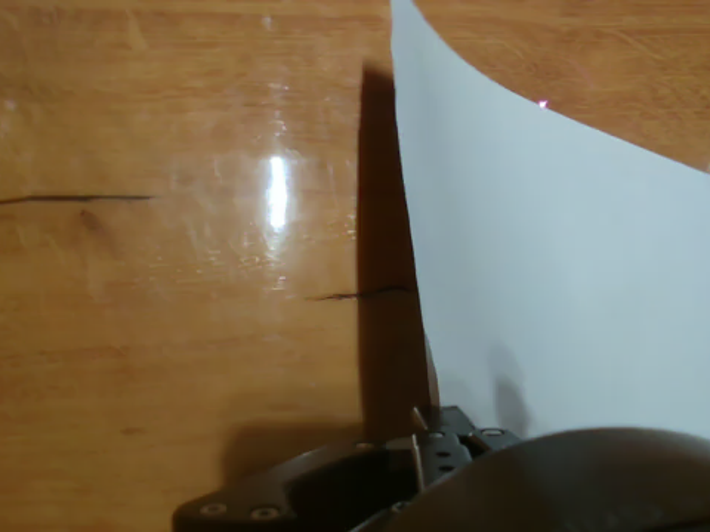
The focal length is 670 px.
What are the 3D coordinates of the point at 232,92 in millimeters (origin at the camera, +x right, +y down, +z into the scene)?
(-71, -101, 385)

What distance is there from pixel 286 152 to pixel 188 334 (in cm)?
11.8

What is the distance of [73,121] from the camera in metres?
0.369

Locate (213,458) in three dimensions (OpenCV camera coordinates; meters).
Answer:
(-0.078, 0.107, 0.369)

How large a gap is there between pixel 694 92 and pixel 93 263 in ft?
1.235

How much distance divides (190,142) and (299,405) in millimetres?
163

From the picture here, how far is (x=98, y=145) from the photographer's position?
14.58 inches

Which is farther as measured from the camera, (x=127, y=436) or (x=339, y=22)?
(x=339, y=22)

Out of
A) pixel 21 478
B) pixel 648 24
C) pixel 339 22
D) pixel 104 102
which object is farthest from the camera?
pixel 648 24

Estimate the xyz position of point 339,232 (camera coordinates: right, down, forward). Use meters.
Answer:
(-0.009, -0.019, 0.386)

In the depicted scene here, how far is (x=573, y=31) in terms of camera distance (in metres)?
0.420

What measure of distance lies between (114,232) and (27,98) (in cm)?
8.8

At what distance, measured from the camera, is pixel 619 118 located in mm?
421

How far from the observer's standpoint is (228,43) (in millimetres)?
387

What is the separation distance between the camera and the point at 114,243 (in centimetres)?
36.8

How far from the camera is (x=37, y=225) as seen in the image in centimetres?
36.1

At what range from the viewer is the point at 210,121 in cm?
38.2

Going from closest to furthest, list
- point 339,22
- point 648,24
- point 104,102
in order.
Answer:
point 104,102 → point 339,22 → point 648,24

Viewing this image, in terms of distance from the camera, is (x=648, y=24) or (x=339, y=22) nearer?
(x=339, y=22)

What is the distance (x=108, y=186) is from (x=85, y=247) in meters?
0.036

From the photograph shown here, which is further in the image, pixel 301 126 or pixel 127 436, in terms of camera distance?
pixel 301 126

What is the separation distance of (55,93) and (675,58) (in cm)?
37.2

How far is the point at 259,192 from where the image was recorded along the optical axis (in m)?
0.382
